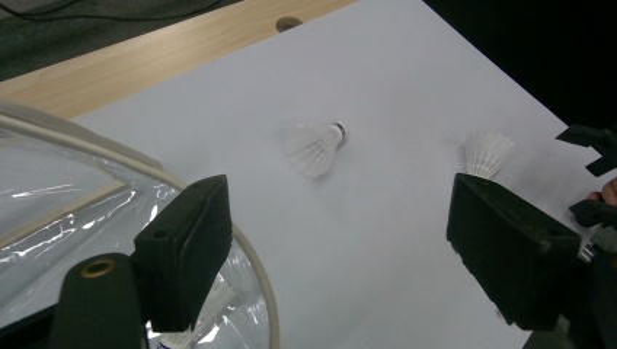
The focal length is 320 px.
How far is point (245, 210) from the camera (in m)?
0.344
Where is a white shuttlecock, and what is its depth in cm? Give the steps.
Position in the image: (313, 143)
Edge pixels: (285, 153), (336, 148)
Size in the image = √((336 − 285)² + (153 − 148)²) = 51 px
True size ≈ 6.1 cm
Depth = focal length × true size / size in the image = 320 × 6.1 / 51 = 38.3 cm
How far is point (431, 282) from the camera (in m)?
0.351
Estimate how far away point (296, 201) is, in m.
0.360
